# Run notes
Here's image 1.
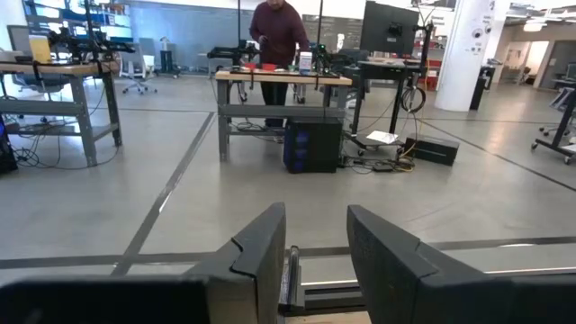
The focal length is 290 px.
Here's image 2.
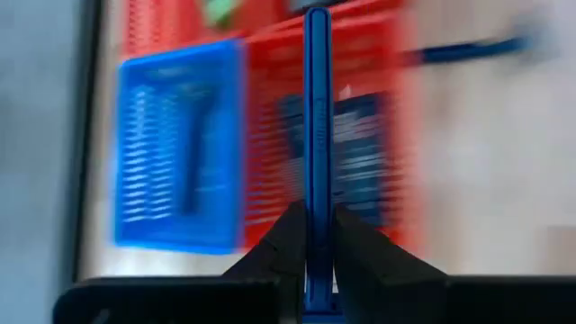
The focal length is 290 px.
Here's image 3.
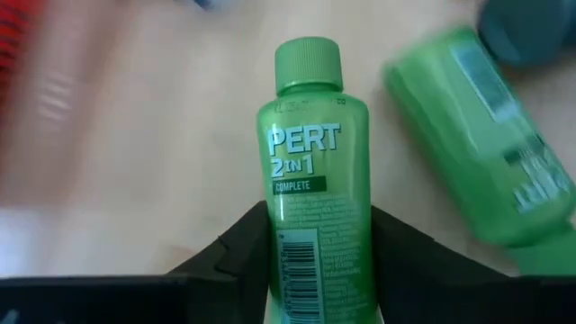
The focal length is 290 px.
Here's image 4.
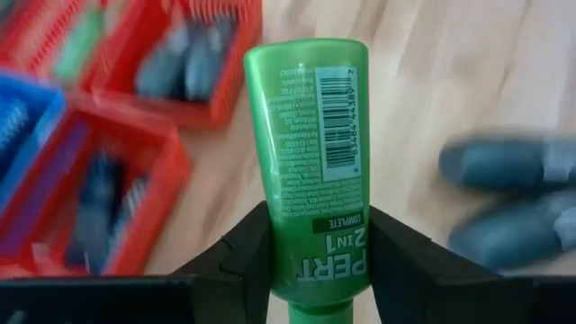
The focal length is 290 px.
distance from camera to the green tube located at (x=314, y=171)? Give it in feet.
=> 0.3 feet.
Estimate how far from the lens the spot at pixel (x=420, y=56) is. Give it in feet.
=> 0.9 feet.
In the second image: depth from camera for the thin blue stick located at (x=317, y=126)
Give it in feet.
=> 0.3 feet.
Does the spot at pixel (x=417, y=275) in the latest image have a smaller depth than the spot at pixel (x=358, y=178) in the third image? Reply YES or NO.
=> YES.
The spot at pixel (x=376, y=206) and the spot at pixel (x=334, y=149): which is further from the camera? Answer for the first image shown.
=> The spot at pixel (x=334, y=149).
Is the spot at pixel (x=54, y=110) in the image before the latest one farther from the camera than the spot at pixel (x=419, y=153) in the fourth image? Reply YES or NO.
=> NO.
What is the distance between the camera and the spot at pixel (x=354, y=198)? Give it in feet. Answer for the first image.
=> 5.7 feet.
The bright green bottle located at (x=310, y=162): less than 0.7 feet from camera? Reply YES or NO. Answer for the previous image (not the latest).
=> YES.
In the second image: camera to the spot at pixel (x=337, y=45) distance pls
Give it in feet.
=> 0.7 feet.
